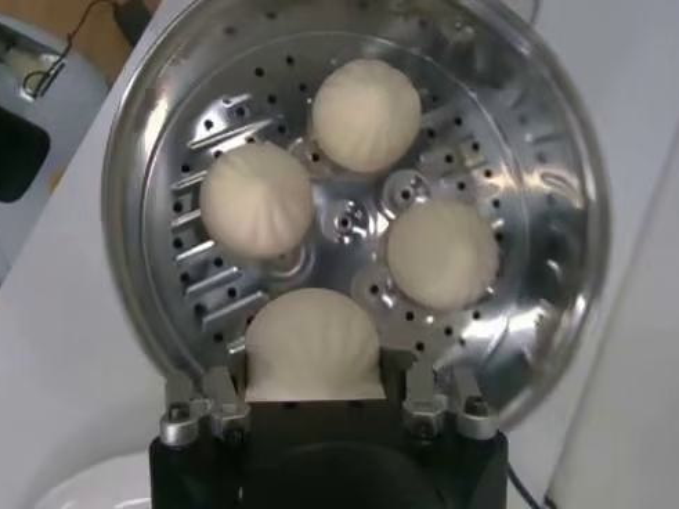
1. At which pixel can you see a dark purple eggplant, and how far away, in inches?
not in the image
2. The spot at <2, 169> is further than the spot at <516, 399> by how much, in inches? No need to be exact. Leave out the unit.
23
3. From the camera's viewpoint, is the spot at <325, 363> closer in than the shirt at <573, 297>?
no shirt in view
4. Locate a perforated tray and estimate the distance from the camera (inches).
<203, 262>, 12 inches
5. How big is the depth gap between the spot at <53, 209> and the spot at <273, 51>, in inches? No need to be exact. Leave out the unit.
4
